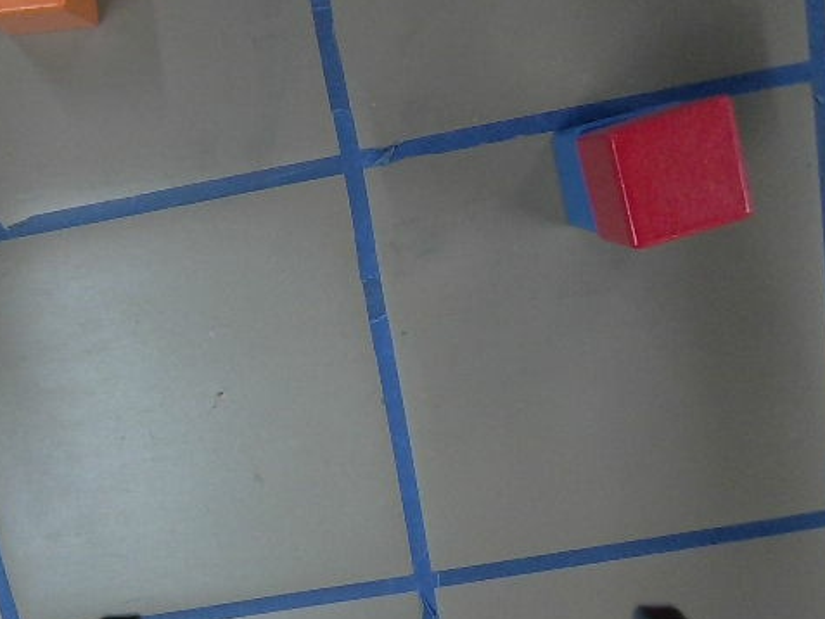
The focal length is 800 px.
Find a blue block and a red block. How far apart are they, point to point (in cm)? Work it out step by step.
Blue block: at (571, 178), depth: about 39.0 cm
Red block: at (668, 172), depth: about 32.0 cm
Offset in the image plane: about 2.0 cm
Depth offset = 39.0 - 32.0 = 7.0 cm
Total distance = sqrt(offset in the image plane^2 + depth offset^2) = sqrt(2.0^2 + 7.0^2) = 7.3 cm
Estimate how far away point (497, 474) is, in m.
0.447
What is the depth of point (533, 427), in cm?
44.1
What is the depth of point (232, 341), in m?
0.439
